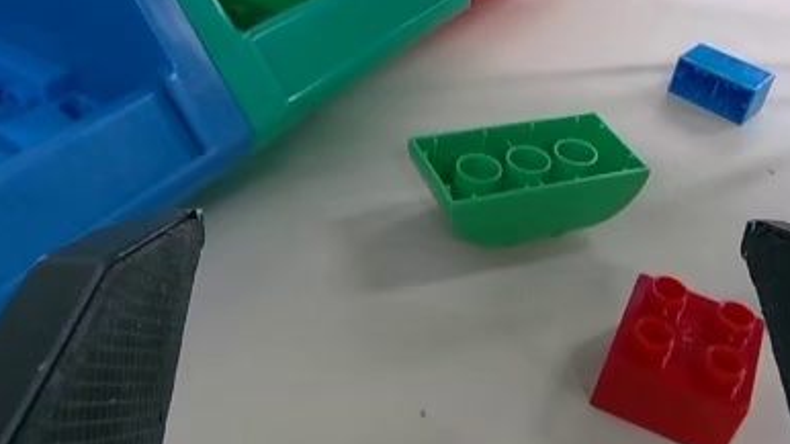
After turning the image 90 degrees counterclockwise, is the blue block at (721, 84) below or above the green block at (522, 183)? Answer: above
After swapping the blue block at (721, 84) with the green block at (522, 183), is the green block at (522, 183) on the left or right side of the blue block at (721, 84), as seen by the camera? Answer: right
